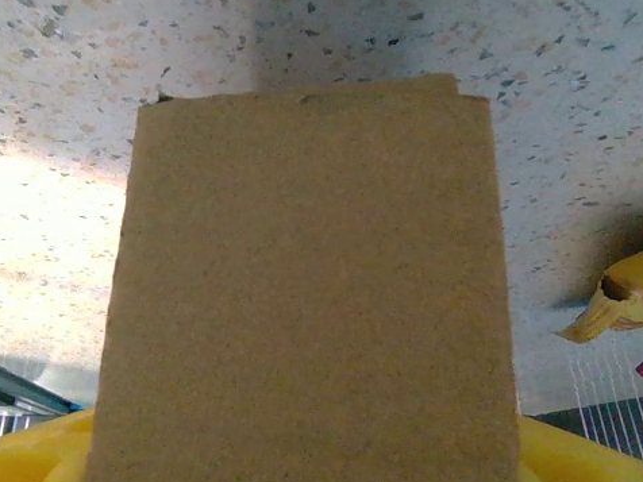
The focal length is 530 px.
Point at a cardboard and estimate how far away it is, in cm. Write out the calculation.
Pixel: (308, 380)
Endpoints: (108, 315), (507, 315)
Size in the image = 507 − 108 = 399 px
Physical size ≈ 5.1 cm
Distance from the camera = focal length × physical size / size in the image = 530 × 5.1 / 399 = 6.8 cm
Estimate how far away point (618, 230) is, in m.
0.189
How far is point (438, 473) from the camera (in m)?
0.061
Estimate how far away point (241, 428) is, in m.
0.065
